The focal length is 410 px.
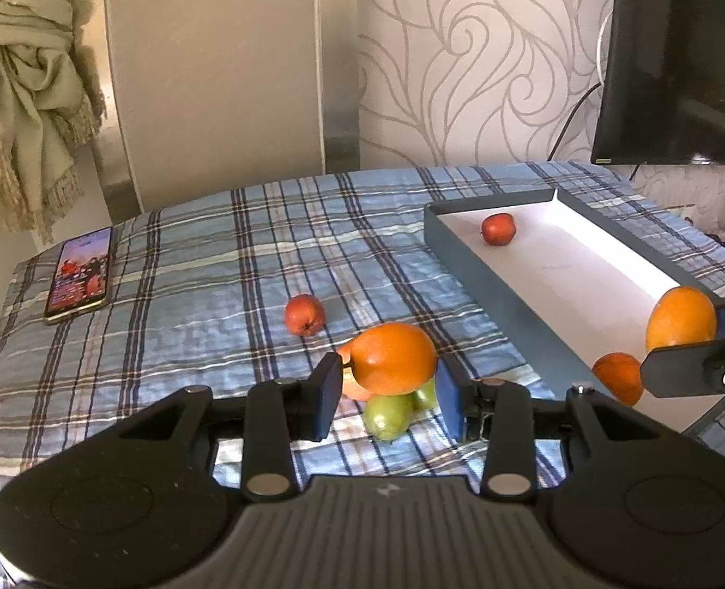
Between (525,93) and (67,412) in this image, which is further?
(525,93)

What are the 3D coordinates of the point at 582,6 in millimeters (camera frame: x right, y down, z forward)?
(405, -533, 534)

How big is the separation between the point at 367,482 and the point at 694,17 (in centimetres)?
101.2

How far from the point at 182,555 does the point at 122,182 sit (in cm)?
58.9

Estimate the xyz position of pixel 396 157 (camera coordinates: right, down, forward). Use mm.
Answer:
(56, -229, 655)

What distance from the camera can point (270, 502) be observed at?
58 mm

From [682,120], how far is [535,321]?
2.703ft

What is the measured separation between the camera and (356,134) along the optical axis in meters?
0.55

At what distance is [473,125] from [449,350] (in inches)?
20.13

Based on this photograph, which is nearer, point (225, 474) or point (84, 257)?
point (225, 474)

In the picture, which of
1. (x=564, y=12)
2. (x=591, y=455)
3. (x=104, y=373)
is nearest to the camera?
(x=591, y=455)

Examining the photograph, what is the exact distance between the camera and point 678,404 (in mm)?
215

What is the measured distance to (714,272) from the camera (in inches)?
13.54

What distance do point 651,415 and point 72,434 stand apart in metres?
0.39

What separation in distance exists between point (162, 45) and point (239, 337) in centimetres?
40.8

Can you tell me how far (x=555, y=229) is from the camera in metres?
0.41

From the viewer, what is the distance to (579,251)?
37.9cm

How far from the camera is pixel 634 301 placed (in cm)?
31.1

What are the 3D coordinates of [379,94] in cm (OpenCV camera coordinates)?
(2.3, -31.0, 58.1)

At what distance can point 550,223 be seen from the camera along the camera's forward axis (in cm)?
42.2

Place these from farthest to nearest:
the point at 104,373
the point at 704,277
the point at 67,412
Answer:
the point at 704,277 → the point at 104,373 → the point at 67,412

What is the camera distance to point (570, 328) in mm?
292

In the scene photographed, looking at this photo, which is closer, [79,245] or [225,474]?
[225,474]
